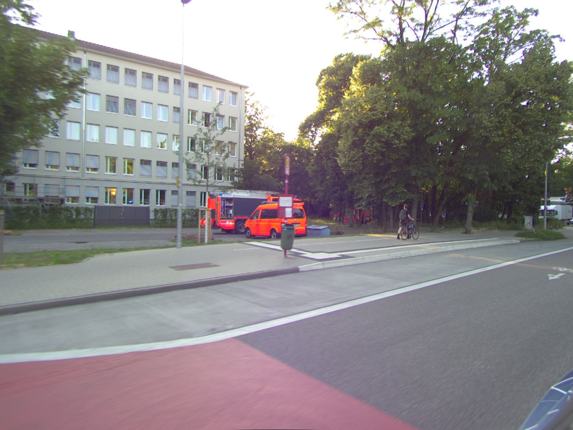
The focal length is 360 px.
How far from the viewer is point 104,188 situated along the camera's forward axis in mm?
37980

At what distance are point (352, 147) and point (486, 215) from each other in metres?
25.8

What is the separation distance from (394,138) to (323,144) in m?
14.1

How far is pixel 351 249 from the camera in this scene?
13099 mm

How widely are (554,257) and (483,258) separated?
3031 millimetres

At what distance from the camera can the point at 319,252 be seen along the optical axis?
12064 mm

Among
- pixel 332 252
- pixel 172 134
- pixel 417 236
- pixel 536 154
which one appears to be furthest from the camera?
pixel 172 134

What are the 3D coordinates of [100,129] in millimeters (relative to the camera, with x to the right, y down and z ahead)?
(-19908, -8836, 37369)

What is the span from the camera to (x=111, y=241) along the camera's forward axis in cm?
1835

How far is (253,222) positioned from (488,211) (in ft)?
106

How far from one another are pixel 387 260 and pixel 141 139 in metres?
36.2

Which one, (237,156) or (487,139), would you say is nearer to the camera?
(487,139)

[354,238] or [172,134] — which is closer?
[354,238]

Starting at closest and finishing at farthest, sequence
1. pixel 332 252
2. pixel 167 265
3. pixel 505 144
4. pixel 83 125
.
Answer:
pixel 167 265 → pixel 332 252 → pixel 505 144 → pixel 83 125

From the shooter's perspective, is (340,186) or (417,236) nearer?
(417,236)

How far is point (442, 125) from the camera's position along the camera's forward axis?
935 inches

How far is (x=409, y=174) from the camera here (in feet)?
83.1

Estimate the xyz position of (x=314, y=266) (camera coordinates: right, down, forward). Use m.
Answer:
(0.78, 1.42, 10.22)

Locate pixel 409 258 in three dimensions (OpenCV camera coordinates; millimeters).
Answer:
(4351, 1469, 12766)

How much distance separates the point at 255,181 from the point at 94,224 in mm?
17699

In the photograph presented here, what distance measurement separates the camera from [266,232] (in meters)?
20.9

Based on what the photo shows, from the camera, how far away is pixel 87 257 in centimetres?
989

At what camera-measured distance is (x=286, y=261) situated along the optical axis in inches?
409
